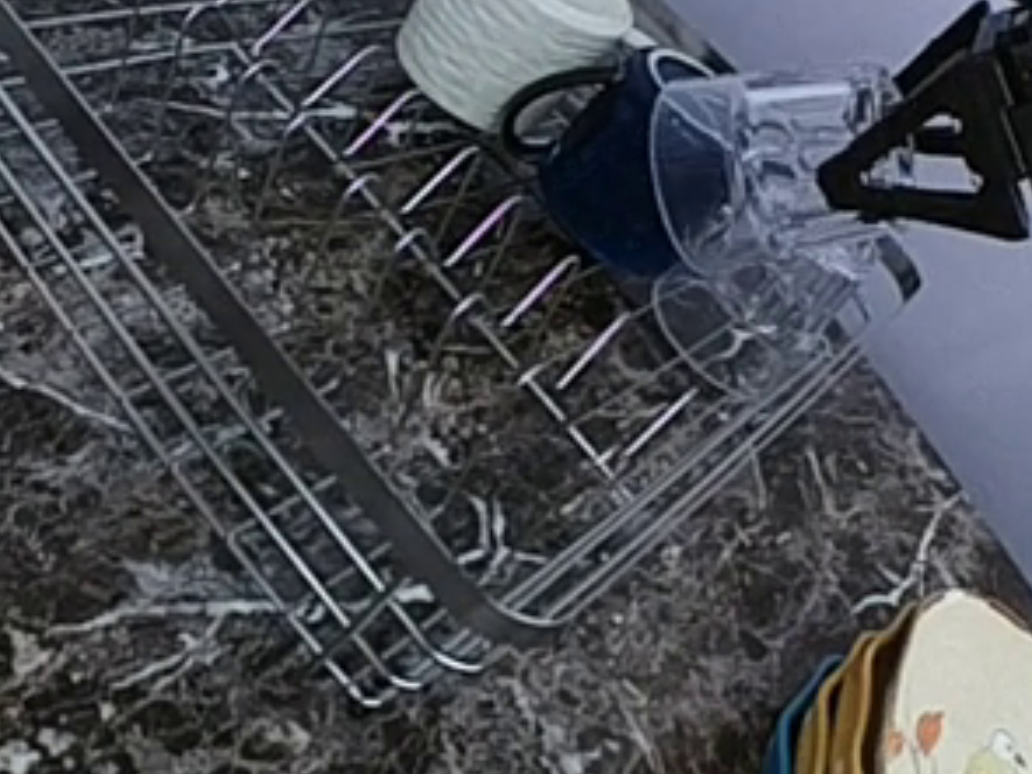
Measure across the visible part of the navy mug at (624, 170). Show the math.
True size: about 10.7 cm
Edge pixels: (596, 66), (653, 276)
Size in the image = sqrt((653 - 596)^2 + (276 - 66)^2) = 218 px
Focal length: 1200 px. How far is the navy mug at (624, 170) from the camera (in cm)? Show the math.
Depth = focal length * true size / size in the image = 1200 * 10.7 / 218 = 58.9 cm
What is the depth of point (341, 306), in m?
0.509
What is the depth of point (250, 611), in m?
0.397
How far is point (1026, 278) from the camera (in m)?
0.718
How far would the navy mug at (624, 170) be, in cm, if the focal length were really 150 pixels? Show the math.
Depth = focal length * true size / size in the image = 150 * 10.7 / 218 = 7.4 cm
